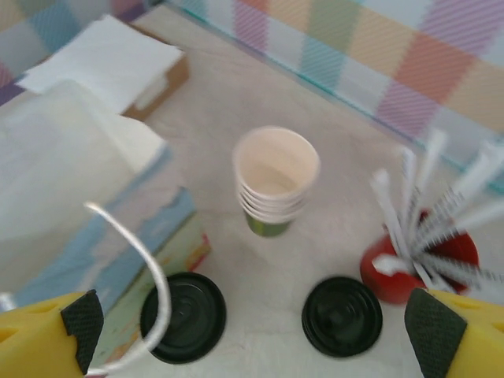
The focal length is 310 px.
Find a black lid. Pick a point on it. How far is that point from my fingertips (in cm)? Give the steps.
Where the fingertips would meet: pixel (253, 306), depth ≈ 9.3 cm
Black lid: pixel (342, 311), depth ≈ 37.6 cm
Ahead = object depth - fingertip depth = 37.6 - 9.3 = 28.3 cm
Right of the fingertips ≈ 11.3 cm
Down from the fingertips ≈ 11.3 cm
Distance = sqrt(ahead^2 + right^2 + down^2) = sqrt(28.3^2 + 11.3^2 + 11.3^2) = 32.5 cm
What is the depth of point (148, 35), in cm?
60.2
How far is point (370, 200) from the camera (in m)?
0.49
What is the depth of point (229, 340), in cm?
40.3
